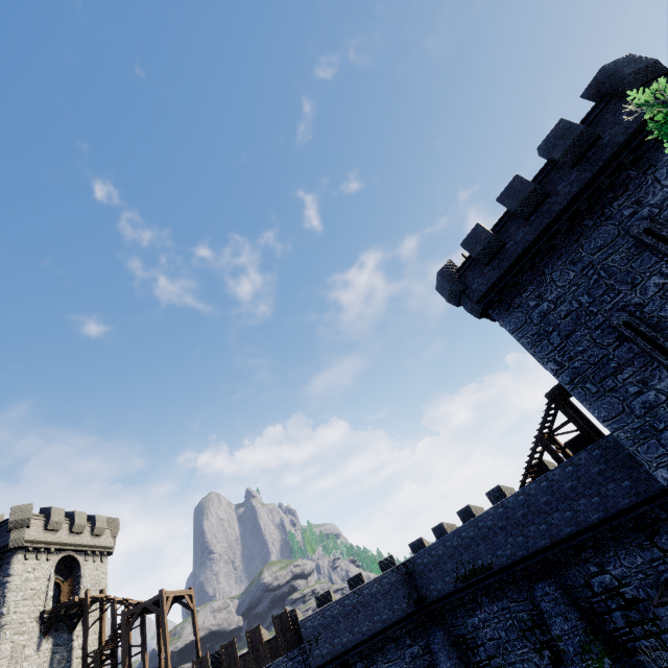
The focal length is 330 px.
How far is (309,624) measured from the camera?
881 inches

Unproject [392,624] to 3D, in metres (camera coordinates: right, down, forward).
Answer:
(3.79, 18.70, 21.48)

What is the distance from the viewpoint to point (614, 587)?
15.0 m

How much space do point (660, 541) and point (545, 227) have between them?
14107 millimetres

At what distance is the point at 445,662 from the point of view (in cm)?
1958

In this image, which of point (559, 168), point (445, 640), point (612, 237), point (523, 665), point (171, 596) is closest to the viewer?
point (612, 237)

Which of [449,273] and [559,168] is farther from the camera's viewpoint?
[449,273]

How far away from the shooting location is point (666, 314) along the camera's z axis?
11.9m

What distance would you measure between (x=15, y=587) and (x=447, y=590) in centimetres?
3144

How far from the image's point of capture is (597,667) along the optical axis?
1395cm

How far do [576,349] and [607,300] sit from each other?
2.21 meters

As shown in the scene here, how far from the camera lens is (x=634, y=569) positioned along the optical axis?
47.6 feet

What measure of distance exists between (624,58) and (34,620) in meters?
48.7

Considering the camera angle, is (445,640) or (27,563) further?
(27,563)

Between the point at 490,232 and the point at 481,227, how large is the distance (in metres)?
0.57

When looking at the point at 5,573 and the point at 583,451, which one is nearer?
the point at 583,451

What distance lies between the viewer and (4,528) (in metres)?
27.0

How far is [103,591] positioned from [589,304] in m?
41.3

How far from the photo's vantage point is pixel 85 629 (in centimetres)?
2606

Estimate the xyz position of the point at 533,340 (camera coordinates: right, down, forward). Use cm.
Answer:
(908, 31, 1517)

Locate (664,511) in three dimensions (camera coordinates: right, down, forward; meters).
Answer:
(13.82, 7.45, 13.98)

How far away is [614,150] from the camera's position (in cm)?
1305

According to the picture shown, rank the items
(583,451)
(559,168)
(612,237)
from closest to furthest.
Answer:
(612,237) < (559,168) < (583,451)
